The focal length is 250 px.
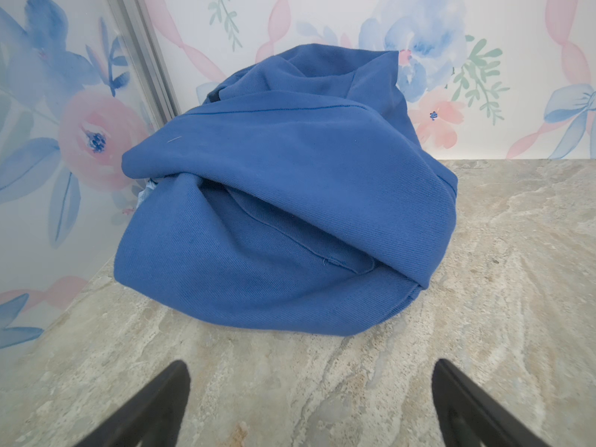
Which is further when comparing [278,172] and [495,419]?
[278,172]

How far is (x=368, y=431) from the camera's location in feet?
0.497

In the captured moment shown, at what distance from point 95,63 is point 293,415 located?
0.446 metres

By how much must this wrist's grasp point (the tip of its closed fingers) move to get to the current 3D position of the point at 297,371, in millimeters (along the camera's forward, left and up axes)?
(90, 4, -50)

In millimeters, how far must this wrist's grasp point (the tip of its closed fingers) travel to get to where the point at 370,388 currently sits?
104

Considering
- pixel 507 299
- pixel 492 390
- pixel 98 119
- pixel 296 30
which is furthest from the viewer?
pixel 296 30

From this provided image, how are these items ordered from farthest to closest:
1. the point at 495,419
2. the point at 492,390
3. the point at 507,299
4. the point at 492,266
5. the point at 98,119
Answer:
the point at 98,119 > the point at 492,266 > the point at 507,299 > the point at 492,390 > the point at 495,419

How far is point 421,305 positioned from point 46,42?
0.463 metres

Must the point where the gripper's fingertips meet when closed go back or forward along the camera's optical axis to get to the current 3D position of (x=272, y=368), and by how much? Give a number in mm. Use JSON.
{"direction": "forward", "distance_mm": 93}

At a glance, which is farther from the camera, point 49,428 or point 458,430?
point 49,428

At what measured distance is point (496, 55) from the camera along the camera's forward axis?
13.95 inches

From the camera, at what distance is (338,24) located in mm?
366

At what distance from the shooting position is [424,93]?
39.5 centimetres

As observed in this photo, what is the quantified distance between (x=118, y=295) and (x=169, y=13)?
0.381 metres

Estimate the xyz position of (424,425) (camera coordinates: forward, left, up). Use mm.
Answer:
(150, -80, -118)

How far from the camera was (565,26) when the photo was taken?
0.327 metres

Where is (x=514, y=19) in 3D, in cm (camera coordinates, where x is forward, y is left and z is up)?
(33.1, -29.7, 26.0)

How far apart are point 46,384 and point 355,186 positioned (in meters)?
0.276

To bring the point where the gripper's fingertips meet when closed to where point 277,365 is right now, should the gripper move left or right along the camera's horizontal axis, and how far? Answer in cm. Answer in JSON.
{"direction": "left", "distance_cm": 1.9}

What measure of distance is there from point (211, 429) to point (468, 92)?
506 millimetres

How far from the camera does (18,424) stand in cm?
17.7

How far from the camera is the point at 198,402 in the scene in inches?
6.87

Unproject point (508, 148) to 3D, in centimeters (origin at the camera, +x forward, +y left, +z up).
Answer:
(41.8, -36.7, 12.2)

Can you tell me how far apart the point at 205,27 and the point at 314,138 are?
0.288 metres

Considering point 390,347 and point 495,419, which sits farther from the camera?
point 390,347

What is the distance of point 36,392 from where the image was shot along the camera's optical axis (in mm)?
192

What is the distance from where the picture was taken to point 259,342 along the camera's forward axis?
20.3 cm
